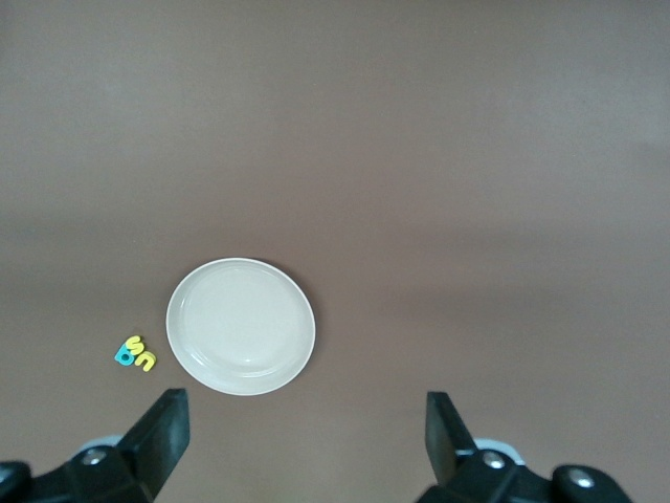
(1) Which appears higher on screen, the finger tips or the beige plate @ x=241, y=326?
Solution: The beige plate @ x=241, y=326.
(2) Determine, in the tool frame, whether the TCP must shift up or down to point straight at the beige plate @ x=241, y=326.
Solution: Down.
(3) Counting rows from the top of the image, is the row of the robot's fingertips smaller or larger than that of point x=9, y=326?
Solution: Larger.
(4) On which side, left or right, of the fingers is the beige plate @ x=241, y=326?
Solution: Left.
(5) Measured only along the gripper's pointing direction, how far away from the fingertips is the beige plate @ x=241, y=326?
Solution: 38.6 centimetres.
